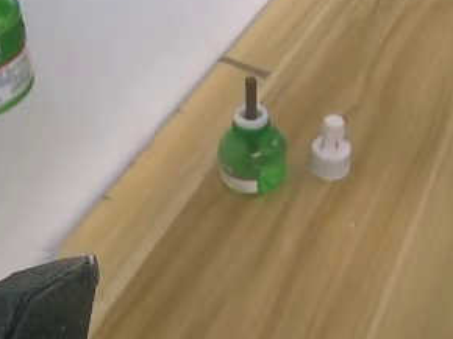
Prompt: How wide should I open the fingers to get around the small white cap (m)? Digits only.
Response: 0.025

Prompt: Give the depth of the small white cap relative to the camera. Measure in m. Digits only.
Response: 0.392

